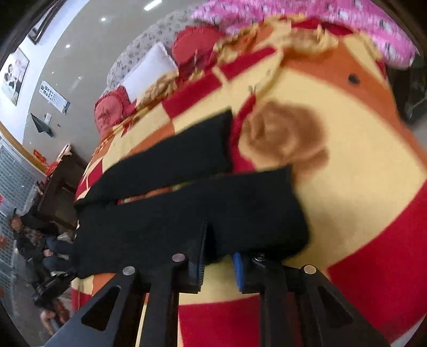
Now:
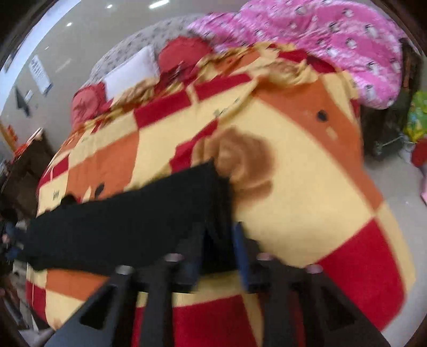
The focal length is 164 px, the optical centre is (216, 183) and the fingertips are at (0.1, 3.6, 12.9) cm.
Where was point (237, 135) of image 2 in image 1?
[279, 107]
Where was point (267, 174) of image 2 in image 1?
[320, 141]
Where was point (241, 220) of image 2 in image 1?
[302, 193]
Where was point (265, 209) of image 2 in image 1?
[327, 178]
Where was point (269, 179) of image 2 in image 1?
[324, 146]
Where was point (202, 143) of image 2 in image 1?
[246, 119]
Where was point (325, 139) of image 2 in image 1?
[368, 100]
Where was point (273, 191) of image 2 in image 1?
[330, 158]
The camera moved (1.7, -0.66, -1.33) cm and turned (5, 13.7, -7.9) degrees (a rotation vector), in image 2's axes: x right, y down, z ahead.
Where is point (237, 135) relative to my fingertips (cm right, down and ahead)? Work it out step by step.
Same point in image 1: (279, 107)
Lens distortion: too large to triangulate
Depth: about 22.3 cm
Right of the camera: about 3.0 cm
Down from the camera: about -6.7 cm
Offset = (right, down, depth) - fingertips = (3.0, -6.7, 22.3) - (0.1, 3.6, 12.9) = (2.9, -10.3, 9.4) cm
Between the fingers? no
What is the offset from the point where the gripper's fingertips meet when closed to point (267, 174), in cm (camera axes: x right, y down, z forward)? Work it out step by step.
Same point in image 1: (320, 141)
Lens distortion: too large to triangulate
Depth: about 17.5 cm
Right of the camera: about 5.6 cm
Down from the camera: about -1.0 cm
Offset = (right, down, depth) - fingertips = (5.6, -1.0, 17.5) - (0.1, 3.6, 12.9) = (5.5, -4.6, 4.6) cm
Between the fingers? no
